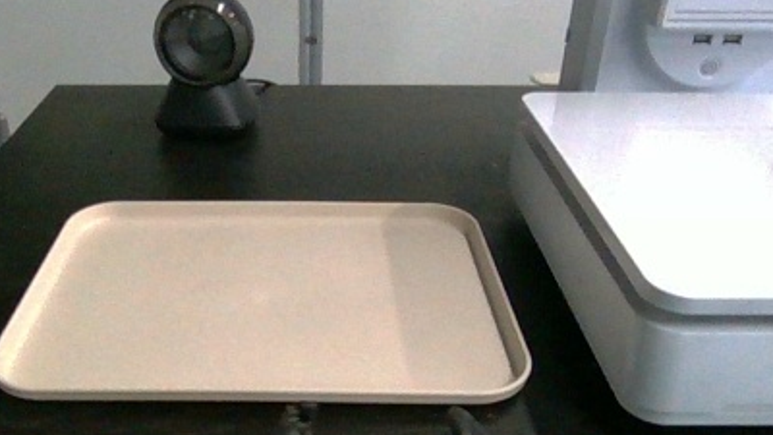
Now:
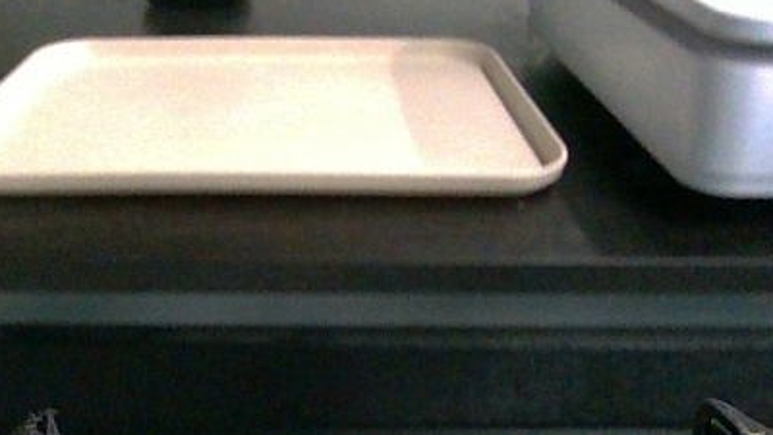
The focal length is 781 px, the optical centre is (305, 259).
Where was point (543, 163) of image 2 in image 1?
[511, 371]
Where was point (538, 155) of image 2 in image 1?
[507, 358]
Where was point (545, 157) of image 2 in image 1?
[514, 363]
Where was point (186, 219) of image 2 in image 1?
[207, 428]
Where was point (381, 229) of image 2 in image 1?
out of view
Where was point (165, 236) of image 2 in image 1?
out of view
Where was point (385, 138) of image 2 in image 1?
[377, 326]
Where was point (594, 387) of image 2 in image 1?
out of view
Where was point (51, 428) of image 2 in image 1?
on the gripper
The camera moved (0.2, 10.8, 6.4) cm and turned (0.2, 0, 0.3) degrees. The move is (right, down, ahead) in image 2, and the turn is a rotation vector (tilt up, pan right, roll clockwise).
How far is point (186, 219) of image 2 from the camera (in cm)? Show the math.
In image 1: (207, 428)
Lens distortion: small
Corrected for the turn = (207, 428) rotated by (-0.2, 0, -0.3) degrees = (208, 431)
Disparity in y = 431 - 219 = 212 px
Pixels from centre = 431 - 259 = 172 px
Depth = (focal length × move down - pixels from centre × move ahead) / disparity = (781 × 10.8 - 172 × 6.4) / 212 = (8434.8 - 1100.8) / 212 = 7334 / 212 = 34.6 cm
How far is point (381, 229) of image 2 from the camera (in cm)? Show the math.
In image 1: out of view, so can't triangulate
Estimated depth ≈ 33.5 cm
